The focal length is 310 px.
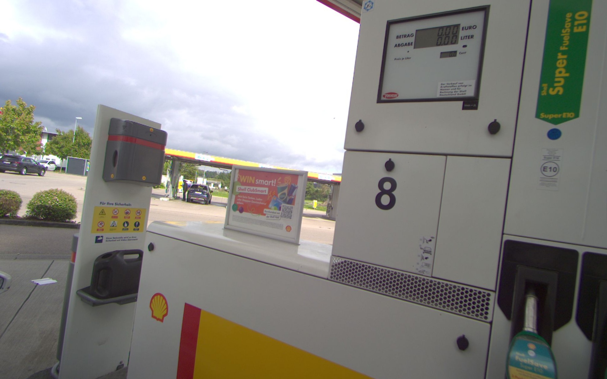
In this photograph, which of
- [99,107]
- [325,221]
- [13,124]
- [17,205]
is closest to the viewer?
[99,107]

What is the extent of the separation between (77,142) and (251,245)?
161ft

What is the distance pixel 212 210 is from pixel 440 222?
1911cm

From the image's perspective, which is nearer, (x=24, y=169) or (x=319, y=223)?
(x=319, y=223)

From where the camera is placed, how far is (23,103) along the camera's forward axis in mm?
33103

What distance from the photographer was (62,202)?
804 cm

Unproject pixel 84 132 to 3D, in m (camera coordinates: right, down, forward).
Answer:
(-34.39, -9.92, 48.74)

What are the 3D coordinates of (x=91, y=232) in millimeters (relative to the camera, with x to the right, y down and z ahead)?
(-5268, 833, 7709)

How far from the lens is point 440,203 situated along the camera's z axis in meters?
27.4

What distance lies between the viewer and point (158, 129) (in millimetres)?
2223

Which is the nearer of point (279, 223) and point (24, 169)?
point (279, 223)

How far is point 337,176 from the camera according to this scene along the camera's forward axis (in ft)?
88.6

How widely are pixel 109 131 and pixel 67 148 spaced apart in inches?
2073

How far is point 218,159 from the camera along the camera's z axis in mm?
23879

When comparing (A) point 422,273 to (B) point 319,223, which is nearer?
(A) point 422,273

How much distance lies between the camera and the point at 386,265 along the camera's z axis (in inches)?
364

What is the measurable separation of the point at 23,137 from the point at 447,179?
41760 millimetres

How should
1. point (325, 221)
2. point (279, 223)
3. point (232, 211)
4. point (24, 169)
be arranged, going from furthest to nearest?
1. point (24, 169)
2. point (325, 221)
3. point (232, 211)
4. point (279, 223)

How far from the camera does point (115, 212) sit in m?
13.7

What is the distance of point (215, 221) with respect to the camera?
50.6ft

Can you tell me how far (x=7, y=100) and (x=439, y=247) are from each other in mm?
42341

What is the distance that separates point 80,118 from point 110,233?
49744mm

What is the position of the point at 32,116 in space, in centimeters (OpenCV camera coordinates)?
(-2936, -852, 3363)
